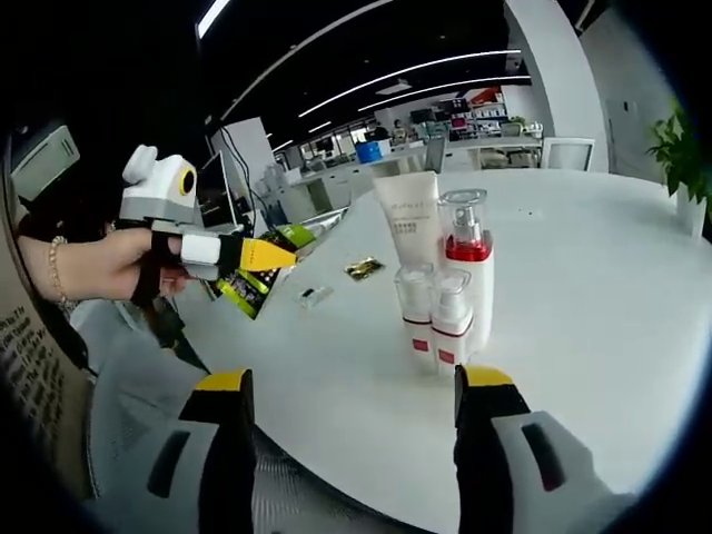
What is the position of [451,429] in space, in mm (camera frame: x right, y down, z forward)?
(85, 143, 156)

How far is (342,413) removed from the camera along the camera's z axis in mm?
208

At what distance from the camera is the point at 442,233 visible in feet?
0.620

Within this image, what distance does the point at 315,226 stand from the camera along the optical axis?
0.201m

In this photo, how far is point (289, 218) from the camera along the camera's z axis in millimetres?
3926

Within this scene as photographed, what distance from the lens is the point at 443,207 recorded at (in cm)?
17.4

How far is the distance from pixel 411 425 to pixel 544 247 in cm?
36.4

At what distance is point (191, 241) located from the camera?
0.477 feet

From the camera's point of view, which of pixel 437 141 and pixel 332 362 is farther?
pixel 437 141

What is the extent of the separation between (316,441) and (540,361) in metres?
0.241

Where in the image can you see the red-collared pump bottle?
(468, 267)

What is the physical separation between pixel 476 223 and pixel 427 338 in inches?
4.06

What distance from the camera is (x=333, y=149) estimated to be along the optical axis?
5.218m

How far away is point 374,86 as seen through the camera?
414.2cm

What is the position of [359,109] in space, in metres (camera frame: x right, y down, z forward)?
(0.151, -3.845, 4.819)

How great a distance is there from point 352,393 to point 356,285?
217 mm

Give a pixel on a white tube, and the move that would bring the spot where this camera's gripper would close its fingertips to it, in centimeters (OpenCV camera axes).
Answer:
[407,218], offset (3.6, -9.7, 7.2)

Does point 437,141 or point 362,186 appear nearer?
point 437,141

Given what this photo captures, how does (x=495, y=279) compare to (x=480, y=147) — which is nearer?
(x=495, y=279)
